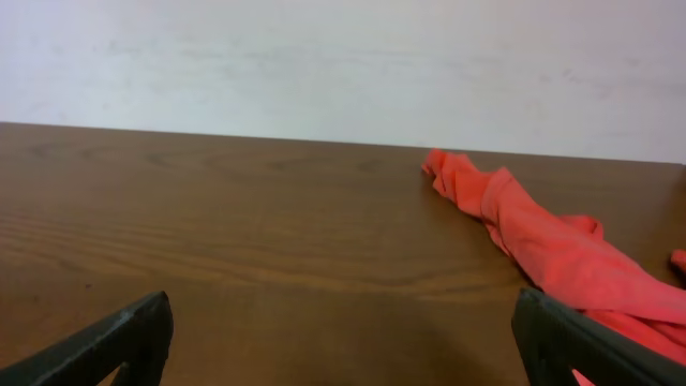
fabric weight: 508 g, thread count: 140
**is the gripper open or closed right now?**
it's open

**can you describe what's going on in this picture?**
a brown wood-grain surface stretches across the view with a plain whitish area behind it. a crumpled red cloth lies on the right side, and two dark gripper fingers poke in from the bottom corners with nothing between them.

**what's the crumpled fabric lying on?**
the brown wooden surface

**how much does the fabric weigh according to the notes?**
508 g

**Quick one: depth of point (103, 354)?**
0.069 m

